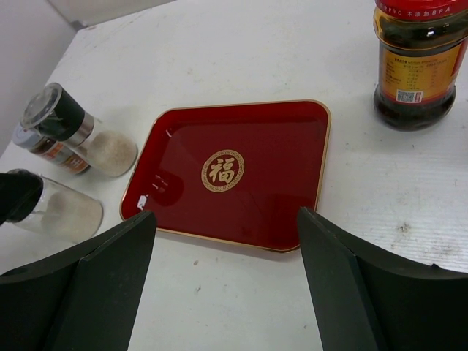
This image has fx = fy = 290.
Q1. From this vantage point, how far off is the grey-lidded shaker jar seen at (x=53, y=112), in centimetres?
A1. 30.6 cm

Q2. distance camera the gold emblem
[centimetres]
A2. 33.8 cm

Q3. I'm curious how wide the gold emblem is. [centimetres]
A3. 5.5 cm

